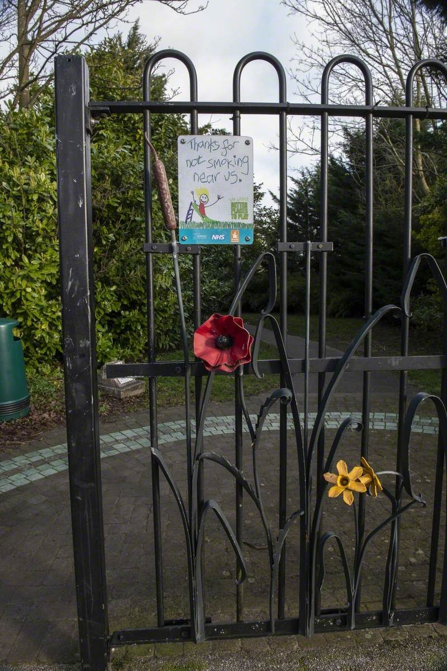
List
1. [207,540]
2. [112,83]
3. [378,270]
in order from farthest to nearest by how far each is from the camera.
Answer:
[378,270] → [112,83] → [207,540]

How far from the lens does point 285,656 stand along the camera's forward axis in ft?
7.06

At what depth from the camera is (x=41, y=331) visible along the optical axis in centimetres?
650

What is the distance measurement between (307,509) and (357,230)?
14544 millimetres

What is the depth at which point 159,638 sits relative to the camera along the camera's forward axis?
2.12 meters

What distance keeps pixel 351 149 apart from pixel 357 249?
2.89m

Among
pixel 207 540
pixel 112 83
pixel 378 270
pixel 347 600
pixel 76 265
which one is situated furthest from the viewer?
pixel 378 270

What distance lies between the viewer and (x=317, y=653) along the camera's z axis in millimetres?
2160

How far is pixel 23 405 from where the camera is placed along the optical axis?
5465 millimetres

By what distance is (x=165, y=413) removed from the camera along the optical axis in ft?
19.1

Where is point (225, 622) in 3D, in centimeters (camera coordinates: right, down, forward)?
(1, 124, 221)

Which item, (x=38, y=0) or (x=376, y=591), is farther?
(x=38, y=0)

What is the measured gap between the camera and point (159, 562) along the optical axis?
6.76 ft

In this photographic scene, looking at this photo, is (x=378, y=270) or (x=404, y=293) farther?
(x=378, y=270)

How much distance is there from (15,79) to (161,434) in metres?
7.51

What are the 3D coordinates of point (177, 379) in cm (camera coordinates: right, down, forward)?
(-65, 63, 722)

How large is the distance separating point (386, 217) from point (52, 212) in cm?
948

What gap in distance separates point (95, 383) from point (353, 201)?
16.2m

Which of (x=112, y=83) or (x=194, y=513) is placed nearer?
(x=194, y=513)

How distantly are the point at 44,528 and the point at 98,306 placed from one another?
13.8ft

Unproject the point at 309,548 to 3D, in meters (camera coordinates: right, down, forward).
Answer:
(0.35, 0.86, 2.08)

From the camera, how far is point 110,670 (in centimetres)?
208

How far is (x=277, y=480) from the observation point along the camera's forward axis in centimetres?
400
